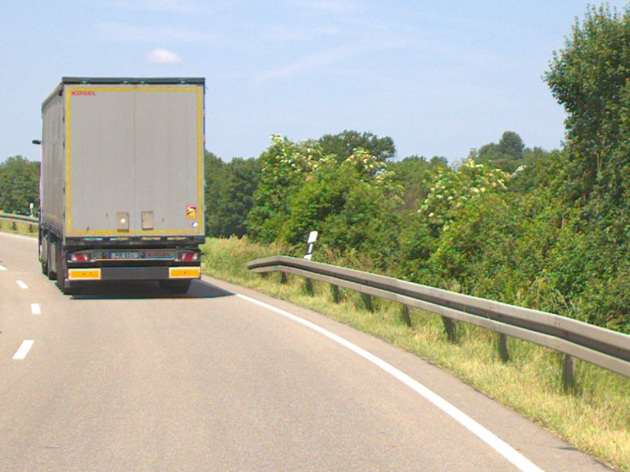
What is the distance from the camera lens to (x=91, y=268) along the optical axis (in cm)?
4376

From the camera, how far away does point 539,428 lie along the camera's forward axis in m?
18.4

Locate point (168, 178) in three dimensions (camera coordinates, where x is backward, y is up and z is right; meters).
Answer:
(-44.10, 1.02, -2.57)

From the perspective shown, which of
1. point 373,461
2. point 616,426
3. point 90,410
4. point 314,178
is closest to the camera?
point 373,461

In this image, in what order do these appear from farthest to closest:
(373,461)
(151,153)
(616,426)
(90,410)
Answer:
(151,153) > (90,410) > (616,426) > (373,461)

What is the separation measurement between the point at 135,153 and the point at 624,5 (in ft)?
29.5

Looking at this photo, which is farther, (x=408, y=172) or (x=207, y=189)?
(x=408, y=172)

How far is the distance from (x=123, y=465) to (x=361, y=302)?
22.6m

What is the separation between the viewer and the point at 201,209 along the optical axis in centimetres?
4420

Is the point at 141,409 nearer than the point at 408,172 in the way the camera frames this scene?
Yes

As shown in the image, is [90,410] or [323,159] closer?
[90,410]

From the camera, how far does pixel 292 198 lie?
75.9m

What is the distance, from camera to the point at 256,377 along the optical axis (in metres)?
24.0

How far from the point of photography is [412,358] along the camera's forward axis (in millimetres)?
26901

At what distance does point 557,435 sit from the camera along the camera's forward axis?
58.1 ft

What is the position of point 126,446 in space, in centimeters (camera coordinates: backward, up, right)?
(-1701, -142, -128)

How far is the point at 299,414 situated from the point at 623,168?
22.4 metres

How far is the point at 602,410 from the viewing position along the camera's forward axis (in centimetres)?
1839

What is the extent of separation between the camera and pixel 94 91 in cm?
4364

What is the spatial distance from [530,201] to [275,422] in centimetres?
3263

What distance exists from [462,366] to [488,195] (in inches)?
1337

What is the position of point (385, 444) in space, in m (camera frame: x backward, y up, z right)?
(-17.16, -1.42, 0.48)

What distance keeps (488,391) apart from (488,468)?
6.62 meters
